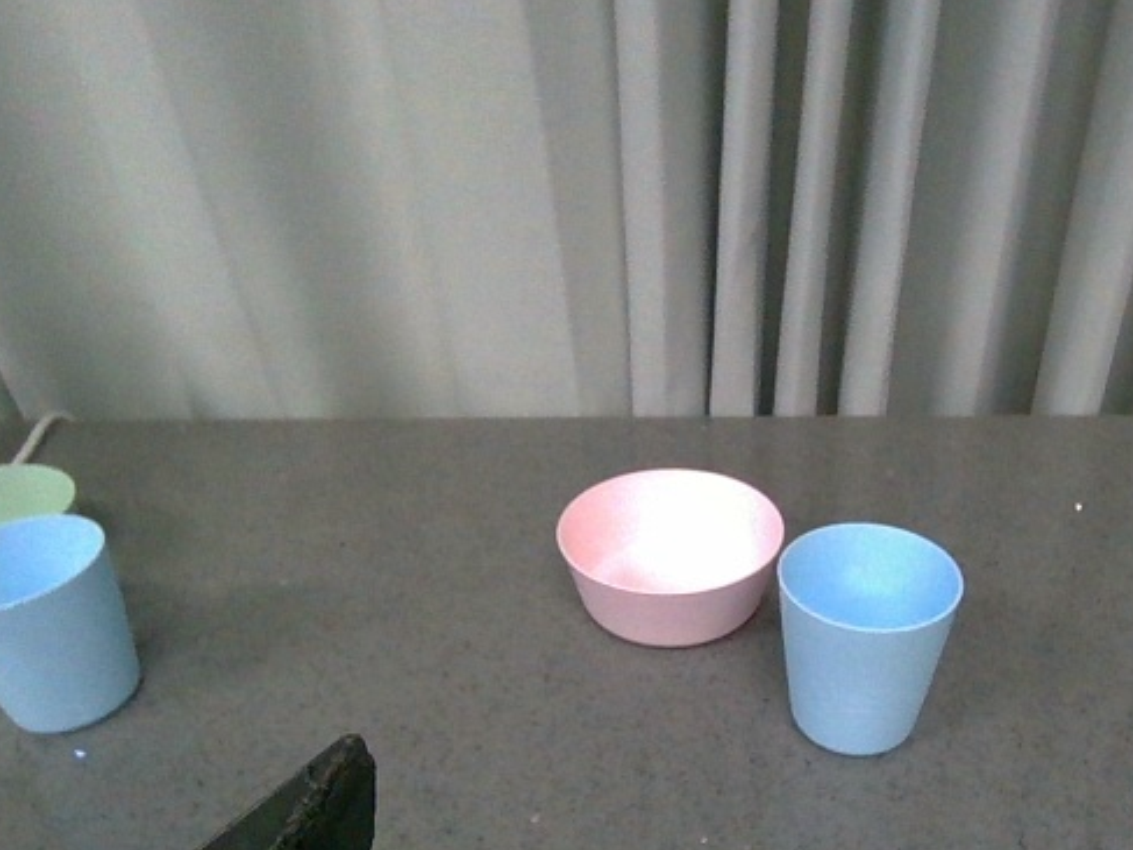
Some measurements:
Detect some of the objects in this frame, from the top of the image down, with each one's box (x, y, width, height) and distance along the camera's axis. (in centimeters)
pink bowl: [556, 468, 228, 179], 53.9 cm
light blue cup: [777, 522, 186, 233], 43.0 cm

